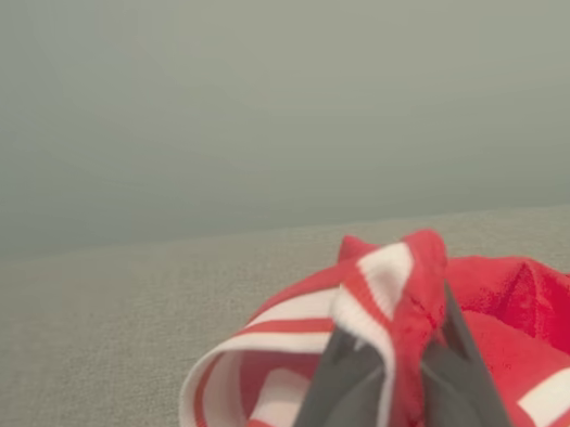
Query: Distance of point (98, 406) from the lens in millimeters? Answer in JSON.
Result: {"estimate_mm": 257}
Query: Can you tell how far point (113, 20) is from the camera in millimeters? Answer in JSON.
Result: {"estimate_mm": 569}
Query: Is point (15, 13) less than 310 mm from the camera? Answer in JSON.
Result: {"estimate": false}
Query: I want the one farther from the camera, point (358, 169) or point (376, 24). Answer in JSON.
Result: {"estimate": "point (358, 169)"}
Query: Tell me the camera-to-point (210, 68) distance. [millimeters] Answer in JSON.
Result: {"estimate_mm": 599}
